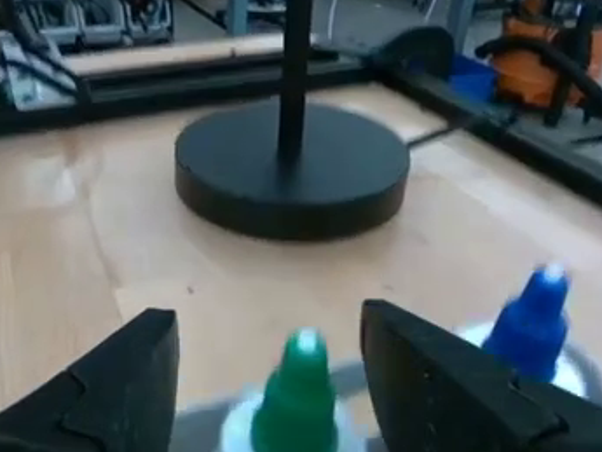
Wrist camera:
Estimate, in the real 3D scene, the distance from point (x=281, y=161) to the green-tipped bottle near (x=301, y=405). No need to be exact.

27 centimetres.

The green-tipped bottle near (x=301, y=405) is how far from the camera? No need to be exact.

9 centimetres.

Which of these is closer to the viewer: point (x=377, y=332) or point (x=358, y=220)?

Point (x=377, y=332).

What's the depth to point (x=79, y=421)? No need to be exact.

6 centimetres.

